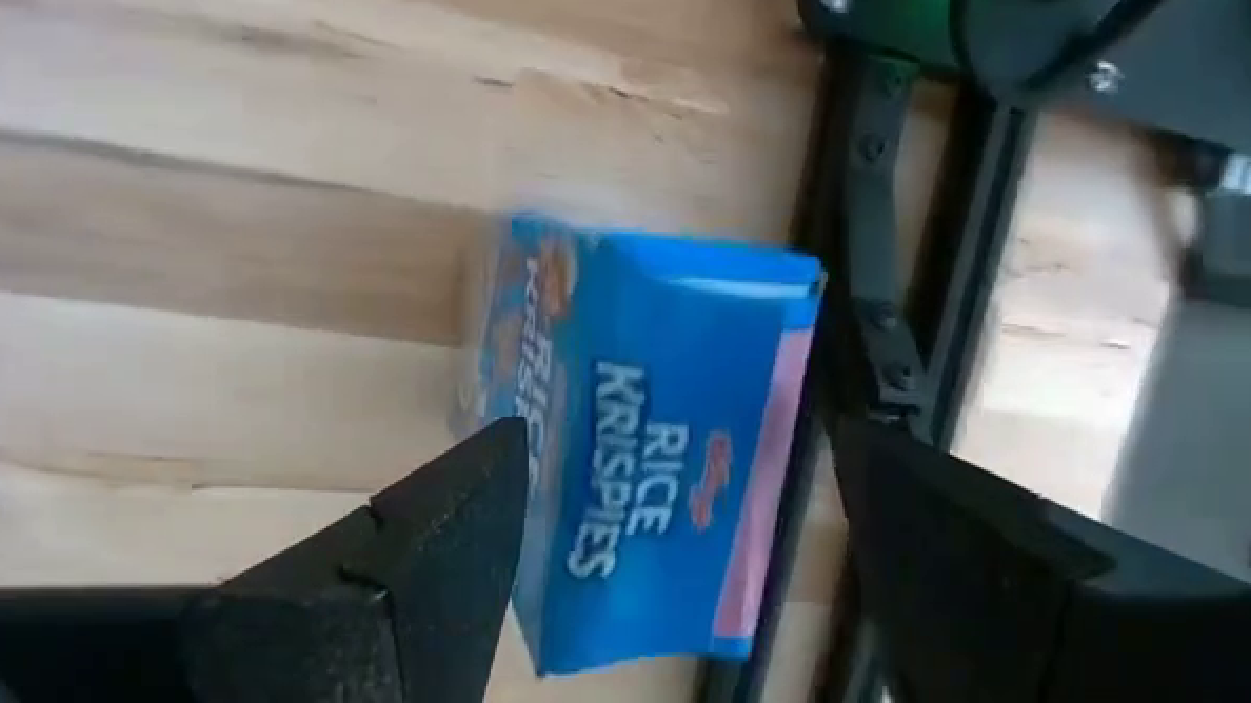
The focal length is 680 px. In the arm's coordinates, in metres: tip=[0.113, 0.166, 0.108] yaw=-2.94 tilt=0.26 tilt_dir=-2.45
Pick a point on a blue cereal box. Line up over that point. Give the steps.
Blue cereal box: pixel (645, 440)
Where the gripper would land: (673, 419)
Gap right in the picture ≈ -0.005 m
Gap up in the picture ≈ -0.004 m
Picture right, in the arm's axes = (cos(yaw), sin(yaw)) = (cos(-2.94), sin(-2.94)) = (-0.980, -0.200)
Picture up, in the arm's axes = (-sin(yaw), cos(yaw)) = (0.200, -0.980)
Move = gap right × picture right + gap up × picture up = -0.005 × (-0.980, -0.200) + (-0.004) × (0.200, -0.980) = (0.004, 0.005) m
Goal = tip + move = (0.113, 0.166) + (0.004, 0.005) = (0.117, 0.171) m
Distance to move = √(0.004² + 0.005²) = 0.006 m
Lined up to begin with (within 0.02 m)? 0.006 < 0.02, so yes
